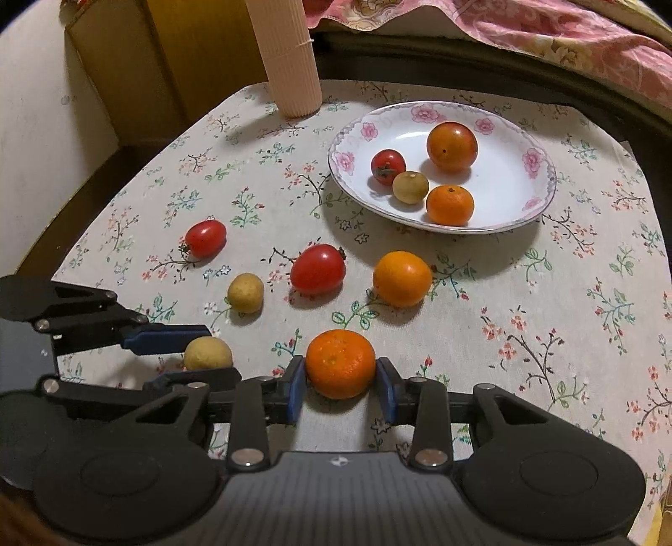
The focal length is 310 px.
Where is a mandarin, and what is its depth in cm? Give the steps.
Location: (340, 363)
Edges: (340, 329), (340, 400)
Apparent span = 400 - 329 = 71 px
Physical span ≈ 3.3 cm
Depth = focal length × physical span / apparent span = 310 × 3.3 / 71 = 14.4 cm
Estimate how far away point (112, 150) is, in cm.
79.5
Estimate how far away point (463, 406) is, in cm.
8.8
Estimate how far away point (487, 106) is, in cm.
29.7
